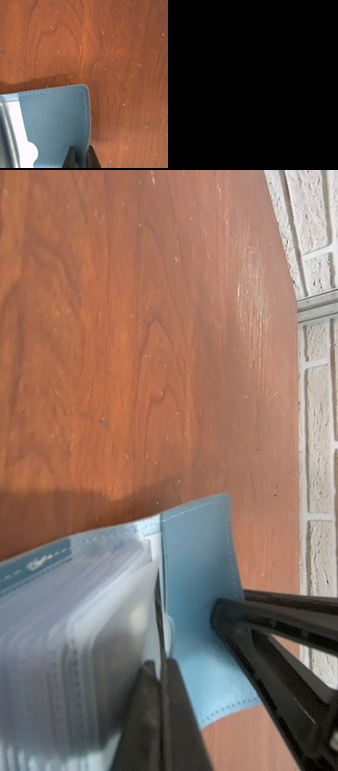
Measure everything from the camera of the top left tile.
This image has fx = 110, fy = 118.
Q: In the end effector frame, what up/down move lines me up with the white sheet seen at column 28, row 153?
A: Down by 0.3 in.
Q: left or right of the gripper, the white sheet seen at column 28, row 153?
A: Left.
